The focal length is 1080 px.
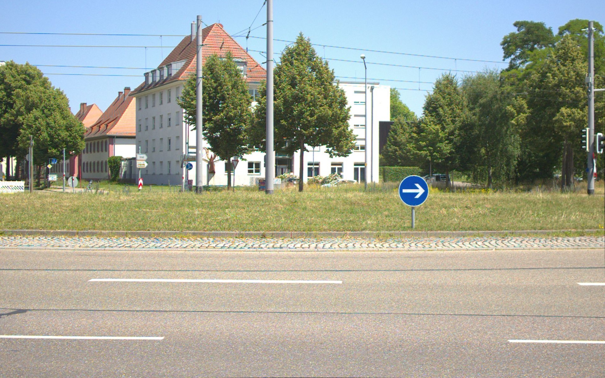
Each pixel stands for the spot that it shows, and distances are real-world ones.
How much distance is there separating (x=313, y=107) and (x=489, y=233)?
59950 millimetres

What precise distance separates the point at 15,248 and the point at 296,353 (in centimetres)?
1046

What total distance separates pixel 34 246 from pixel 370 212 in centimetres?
873

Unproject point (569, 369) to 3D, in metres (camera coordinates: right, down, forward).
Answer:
(1.99, 1.36, 7.99)

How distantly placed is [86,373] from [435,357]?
8.82ft

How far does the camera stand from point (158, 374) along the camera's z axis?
25.8 ft

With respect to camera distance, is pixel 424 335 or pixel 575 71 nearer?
pixel 424 335

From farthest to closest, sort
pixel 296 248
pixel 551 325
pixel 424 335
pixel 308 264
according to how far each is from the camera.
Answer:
pixel 296 248, pixel 308 264, pixel 551 325, pixel 424 335

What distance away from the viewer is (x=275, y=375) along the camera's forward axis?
7.67 m

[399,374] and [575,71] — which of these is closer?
[399,374]

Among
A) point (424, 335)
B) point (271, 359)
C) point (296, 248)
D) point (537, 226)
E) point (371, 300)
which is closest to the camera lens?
point (271, 359)

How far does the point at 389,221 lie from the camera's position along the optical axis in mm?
21209

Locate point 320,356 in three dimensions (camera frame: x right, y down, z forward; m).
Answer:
(0.16, 1.33, 8.42)

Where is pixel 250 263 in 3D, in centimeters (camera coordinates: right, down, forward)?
(-72, 112, 1559)

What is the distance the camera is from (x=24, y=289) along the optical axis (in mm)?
12562

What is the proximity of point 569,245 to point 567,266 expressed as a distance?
10.6 feet

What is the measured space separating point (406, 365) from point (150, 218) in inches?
576

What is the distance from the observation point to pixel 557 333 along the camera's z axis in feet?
31.8

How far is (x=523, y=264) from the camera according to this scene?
15648mm

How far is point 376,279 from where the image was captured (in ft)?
45.1

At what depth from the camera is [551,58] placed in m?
79.1

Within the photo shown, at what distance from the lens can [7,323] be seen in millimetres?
9973

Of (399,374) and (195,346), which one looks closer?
(399,374)
